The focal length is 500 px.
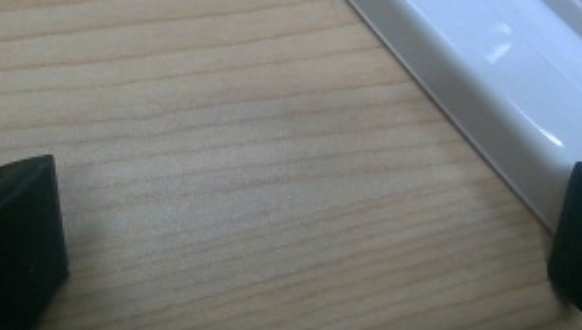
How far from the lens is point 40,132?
0.109 metres

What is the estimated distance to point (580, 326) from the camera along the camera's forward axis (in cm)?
10.1

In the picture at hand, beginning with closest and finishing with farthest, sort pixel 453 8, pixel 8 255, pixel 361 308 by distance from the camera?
1. pixel 8 255
2. pixel 361 308
3. pixel 453 8

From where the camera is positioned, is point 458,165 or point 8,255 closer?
point 8,255

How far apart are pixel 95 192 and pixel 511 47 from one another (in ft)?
0.321

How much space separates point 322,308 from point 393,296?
0.047 ft

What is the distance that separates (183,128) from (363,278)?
5.1 centimetres

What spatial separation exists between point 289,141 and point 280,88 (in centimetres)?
1.4

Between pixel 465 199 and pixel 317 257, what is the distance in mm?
34

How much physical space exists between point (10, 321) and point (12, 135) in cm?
5.3

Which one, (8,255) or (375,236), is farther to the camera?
(375,236)

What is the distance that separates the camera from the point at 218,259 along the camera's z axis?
101mm

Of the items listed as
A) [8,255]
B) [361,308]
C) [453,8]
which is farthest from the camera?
[453,8]

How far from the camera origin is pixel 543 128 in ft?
0.351

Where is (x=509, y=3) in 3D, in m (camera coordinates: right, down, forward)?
(0.054, -0.040, 0.128)

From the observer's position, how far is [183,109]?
0.114m

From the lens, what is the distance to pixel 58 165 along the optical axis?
107mm

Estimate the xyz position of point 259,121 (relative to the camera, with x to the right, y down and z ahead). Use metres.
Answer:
(-0.007, -0.010, 0.114)

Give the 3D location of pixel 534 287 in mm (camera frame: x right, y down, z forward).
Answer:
(49, 24, 103)

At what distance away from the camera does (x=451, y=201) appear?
10.9cm

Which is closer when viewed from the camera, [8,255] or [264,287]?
[8,255]

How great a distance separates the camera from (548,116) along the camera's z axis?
109 millimetres

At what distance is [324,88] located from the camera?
0.387ft
